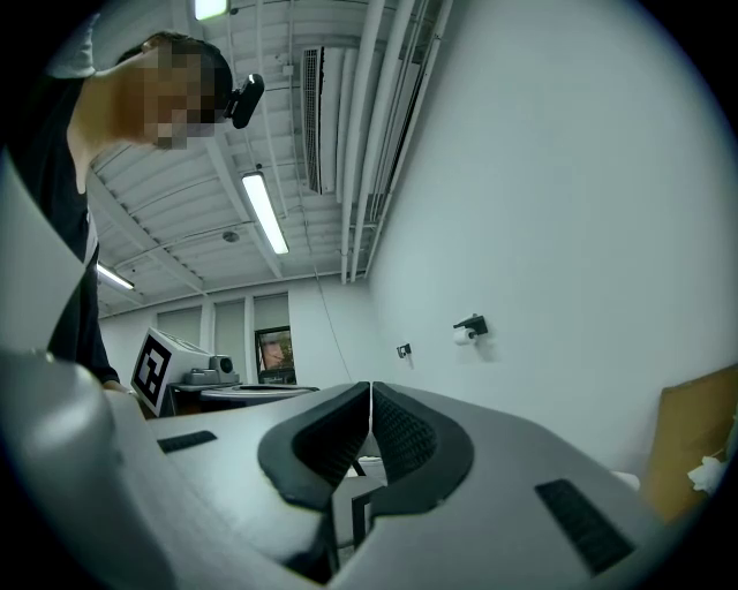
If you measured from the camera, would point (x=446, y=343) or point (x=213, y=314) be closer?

point (x=446, y=343)

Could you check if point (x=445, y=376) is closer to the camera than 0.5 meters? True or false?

false

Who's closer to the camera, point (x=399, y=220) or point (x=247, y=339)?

point (x=399, y=220)

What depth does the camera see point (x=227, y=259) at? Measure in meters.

2.30

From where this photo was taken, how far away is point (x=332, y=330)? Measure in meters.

2.88

